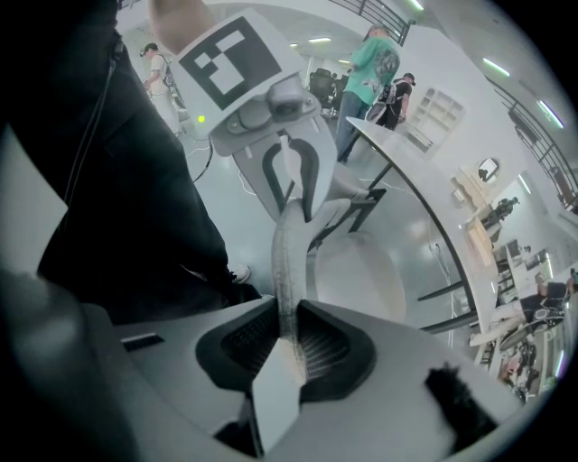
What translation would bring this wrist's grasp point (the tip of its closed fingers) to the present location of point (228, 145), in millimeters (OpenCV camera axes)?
(-54, -137, 6)

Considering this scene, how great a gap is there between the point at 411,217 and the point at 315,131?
80.18 inches

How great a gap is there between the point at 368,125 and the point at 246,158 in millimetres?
885

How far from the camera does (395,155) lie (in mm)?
438

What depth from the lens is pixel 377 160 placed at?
190.1 cm

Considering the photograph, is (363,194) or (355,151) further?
(355,151)

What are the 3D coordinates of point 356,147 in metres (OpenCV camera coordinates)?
(1.135, -1.458, 1.989)

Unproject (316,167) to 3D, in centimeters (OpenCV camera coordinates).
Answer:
(2.7, -6.7, 13.2)

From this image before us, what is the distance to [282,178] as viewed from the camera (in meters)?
1.325

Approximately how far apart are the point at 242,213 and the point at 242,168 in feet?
3.297

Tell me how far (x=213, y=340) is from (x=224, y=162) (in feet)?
5.547

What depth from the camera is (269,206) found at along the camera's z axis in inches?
5.98

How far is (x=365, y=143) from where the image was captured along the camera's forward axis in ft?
7.104

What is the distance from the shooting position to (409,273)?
104.7 centimetres

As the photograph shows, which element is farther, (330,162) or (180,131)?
(180,131)

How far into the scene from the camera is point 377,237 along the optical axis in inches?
47.50

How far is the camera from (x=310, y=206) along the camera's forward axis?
155 mm

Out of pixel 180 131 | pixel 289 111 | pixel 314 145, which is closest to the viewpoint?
pixel 289 111

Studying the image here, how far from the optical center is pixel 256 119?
0.097 meters

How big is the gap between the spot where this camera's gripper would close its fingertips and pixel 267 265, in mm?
831

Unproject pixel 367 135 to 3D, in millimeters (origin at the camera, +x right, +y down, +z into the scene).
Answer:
(356, -447, 503)

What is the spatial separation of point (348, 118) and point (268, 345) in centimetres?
94.4

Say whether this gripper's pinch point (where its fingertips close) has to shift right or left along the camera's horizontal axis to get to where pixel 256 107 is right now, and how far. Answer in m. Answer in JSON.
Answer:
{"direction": "left", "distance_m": 0.023}

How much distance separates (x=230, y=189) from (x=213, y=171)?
0.363 meters

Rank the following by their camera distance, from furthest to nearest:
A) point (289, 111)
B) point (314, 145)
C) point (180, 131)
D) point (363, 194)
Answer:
point (180, 131) > point (363, 194) > point (314, 145) > point (289, 111)

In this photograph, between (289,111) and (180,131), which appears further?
(180,131)

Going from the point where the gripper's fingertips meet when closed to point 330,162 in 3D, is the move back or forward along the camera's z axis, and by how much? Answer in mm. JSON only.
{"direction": "forward", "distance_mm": 22}
